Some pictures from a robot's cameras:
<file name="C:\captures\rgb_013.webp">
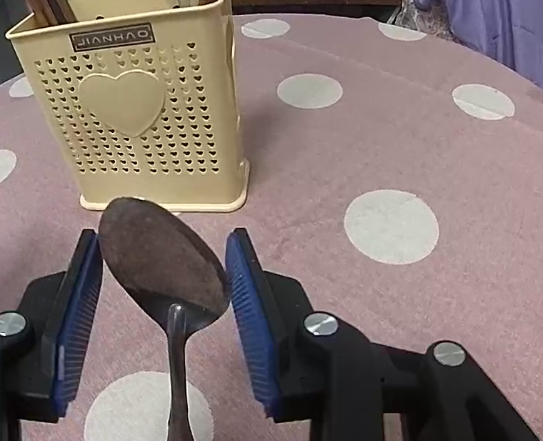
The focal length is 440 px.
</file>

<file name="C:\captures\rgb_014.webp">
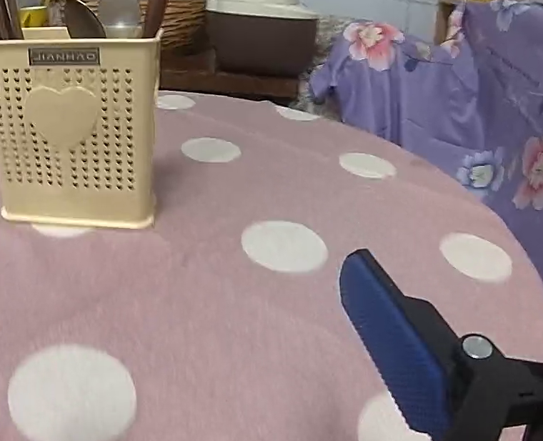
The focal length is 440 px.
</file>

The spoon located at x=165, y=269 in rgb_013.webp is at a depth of 11.4 cm.
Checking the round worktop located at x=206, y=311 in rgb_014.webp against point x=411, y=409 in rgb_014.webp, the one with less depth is point x=411, y=409 in rgb_014.webp.
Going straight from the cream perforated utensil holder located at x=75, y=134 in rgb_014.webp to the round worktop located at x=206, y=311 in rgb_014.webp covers 16.1 cm.
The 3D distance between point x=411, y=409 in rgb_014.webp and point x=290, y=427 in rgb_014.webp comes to 15.0 cm.
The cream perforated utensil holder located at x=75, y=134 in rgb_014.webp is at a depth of 29.6 cm.
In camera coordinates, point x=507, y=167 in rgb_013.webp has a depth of 33.3 cm.
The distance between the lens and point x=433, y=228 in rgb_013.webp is 29.8 cm.
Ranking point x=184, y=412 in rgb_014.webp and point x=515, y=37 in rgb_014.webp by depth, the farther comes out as point x=515, y=37 in rgb_014.webp.
